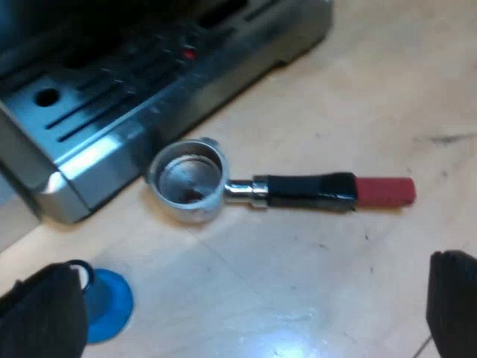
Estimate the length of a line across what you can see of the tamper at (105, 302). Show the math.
True size ≈ 4.7 cm
Opposite edges: (97, 269), (114, 336)
Size in pixels = √((114 − 97)² + (336 − 269)²) = 69 px
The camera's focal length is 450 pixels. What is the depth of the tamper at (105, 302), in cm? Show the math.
Distance = focal length × true size / size in pixels = 450 × 4.7 / 69 = 30.7 cm
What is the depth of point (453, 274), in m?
0.11
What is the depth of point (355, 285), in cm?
34.1
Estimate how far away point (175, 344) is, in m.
0.31
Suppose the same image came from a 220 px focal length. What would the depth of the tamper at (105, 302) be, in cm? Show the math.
Distance = focal length × true size / size in pixels = 220 × 4.7 / 69 = 15.0 cm
